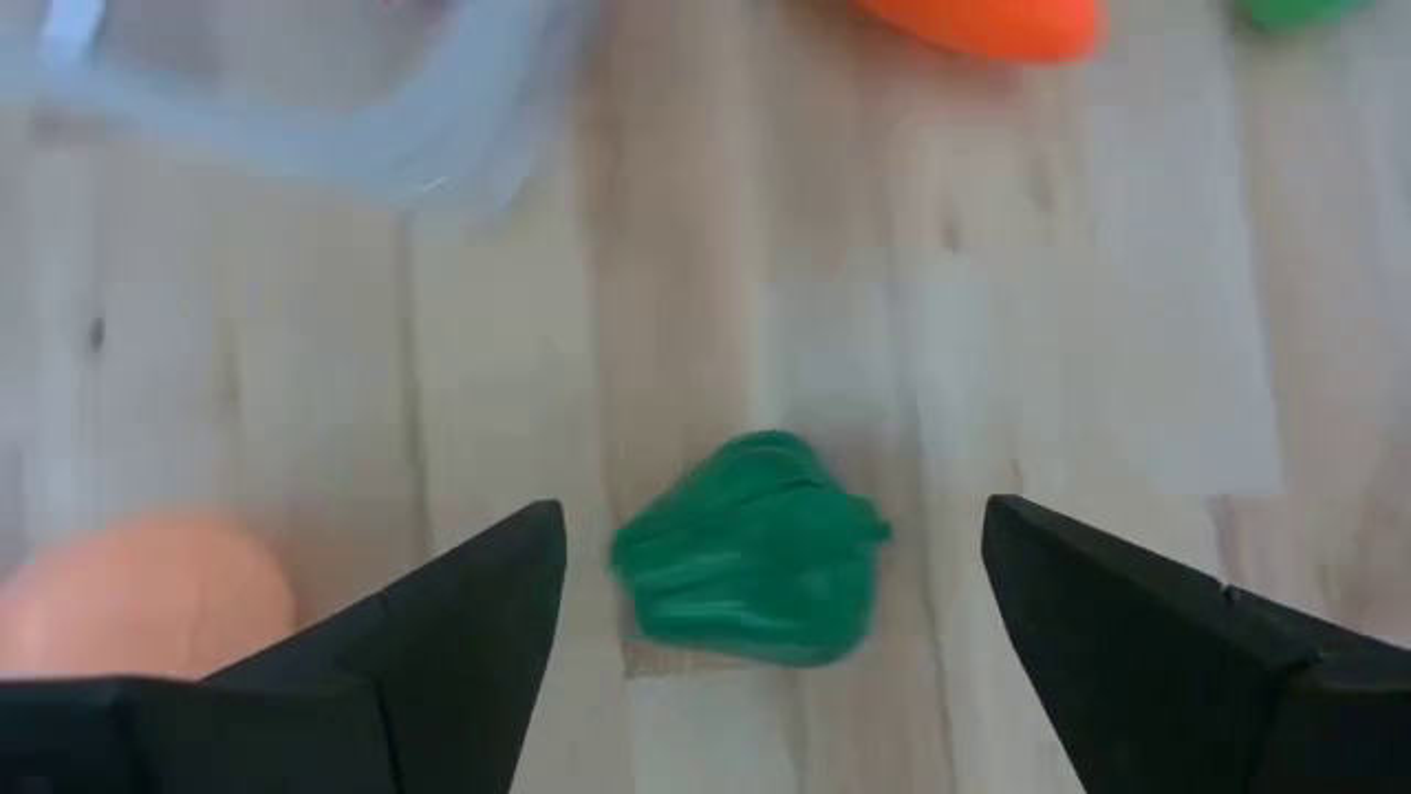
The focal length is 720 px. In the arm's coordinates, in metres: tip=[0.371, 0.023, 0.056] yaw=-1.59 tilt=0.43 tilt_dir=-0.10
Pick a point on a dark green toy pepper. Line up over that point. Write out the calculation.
Dark green toy pepper: pixel (746, 552)
Going straight down, the gripper lands at: (756, 509)
Error right in the image ≈ -0.002 m
Error up in the image ≈ -0.008 m
Image right, in the arm's axes = (cos(yaw), sin(yaw)) = (cos(-1.59), sin(-1.59)) = (-0.019, -1.000)
Image up, in the arm's axes = (-sin(yaw), cos(yaw)) = (1.000, -0.019)
Move = error right × image right + error up × image up = -0.002 × (-0.019, -1.000) + (-0.008) × (1.000, -0.019) = (-0.008, 0.002) m
New position = tip + move = (0.371, 0.023) + (-0.008, 0.002) = (0.363, 0.025) m
Length of the move = √((-0.008)² + 0.002²) = 0.008 m
Lined up already (within 0.02 m)? 0.008 < 0.02, so yes
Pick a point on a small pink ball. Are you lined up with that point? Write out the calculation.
Small pink ball: pixel (155, 598)
Going straight down, the gripper lands at: (756, 509)
Error right in the image ≈ -0.114 m
Error up in the image ≈ -0.016 m
Image right, in the arm's axes = (cos(yaw), sin(yaw)) = (cos(-1.59), sin(-1.59)) = (-0.019, -1.000)
Image up, in the arm's axes = (-sin(yaw), cos(yaw)) = (1.000, -0.019)
Move = error right × image right + error up × image up = -0.114 × (-0.019, -1.000) + (-0.016) × (1.000, -0.019) = (-0.014, 0.114) m
New position = tip + move = (0.371, 0.023) + (-0.014, 0.114) = (0.357, 0.137) m
Length of the move = √((-0.014)² + 0.114²) = 0.115 m
Lined up (within 0.02 m)? 0.115 ≥ 0.02, so no
